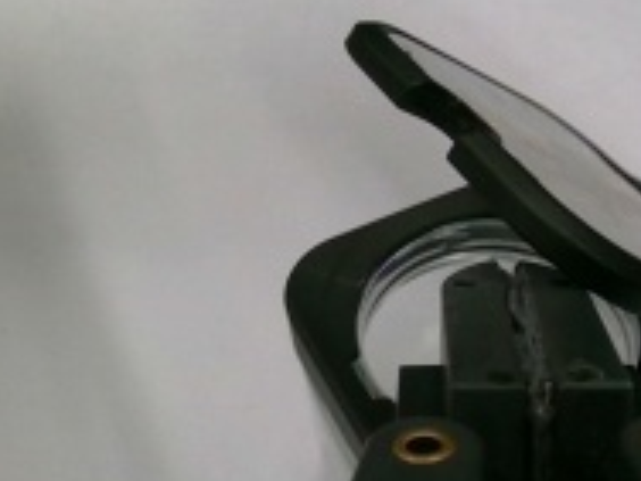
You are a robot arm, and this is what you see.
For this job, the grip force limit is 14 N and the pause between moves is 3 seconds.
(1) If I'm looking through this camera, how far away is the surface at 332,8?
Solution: approx. 39.4 centimetres
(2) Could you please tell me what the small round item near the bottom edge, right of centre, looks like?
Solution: A brass-coloured metal ring
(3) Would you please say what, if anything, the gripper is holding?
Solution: The gripper does not appear to be holding anything.
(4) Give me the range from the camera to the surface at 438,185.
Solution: approx. 29.6 centimetres
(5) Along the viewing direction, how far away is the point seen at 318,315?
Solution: approx. 15.1 centimetres
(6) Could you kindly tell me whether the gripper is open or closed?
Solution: Closed, or nearly so
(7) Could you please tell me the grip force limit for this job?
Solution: The grip force limit is 14 N.
